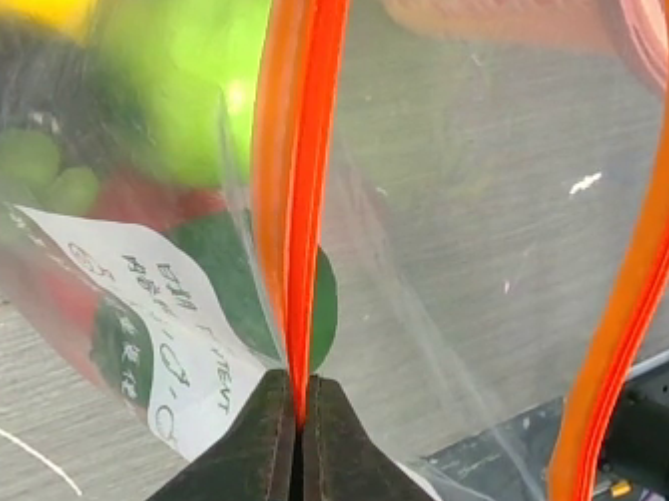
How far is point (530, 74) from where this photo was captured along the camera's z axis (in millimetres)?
478

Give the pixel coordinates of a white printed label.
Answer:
[160,334]

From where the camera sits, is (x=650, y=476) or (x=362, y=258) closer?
(x=362, y=258)

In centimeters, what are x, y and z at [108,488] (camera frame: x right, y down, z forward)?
(-11.0, 11.6, 37.2)

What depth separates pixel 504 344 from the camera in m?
0.515

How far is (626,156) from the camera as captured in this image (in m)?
0.546

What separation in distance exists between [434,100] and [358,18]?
0.067 meters

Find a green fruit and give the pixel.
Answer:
[176, 46]

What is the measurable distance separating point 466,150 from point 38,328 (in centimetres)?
25.7

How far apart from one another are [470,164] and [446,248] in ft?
0.166

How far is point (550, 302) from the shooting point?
532 mm

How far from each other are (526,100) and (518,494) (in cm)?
27.4

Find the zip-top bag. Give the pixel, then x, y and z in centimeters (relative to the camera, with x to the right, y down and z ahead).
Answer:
(466, 194), at (7.7, -3.2, 46.7)

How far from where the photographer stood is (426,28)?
1.384 feet

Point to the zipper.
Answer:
[306,94]

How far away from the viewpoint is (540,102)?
0.488m

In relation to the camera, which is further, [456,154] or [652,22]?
[456,154]

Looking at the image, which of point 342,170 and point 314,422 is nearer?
point 314,422

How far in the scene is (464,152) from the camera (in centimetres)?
46.1

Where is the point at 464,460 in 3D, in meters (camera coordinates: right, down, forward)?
(0.086, 0.139, 0.515)

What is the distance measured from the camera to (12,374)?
33.5 centimetres
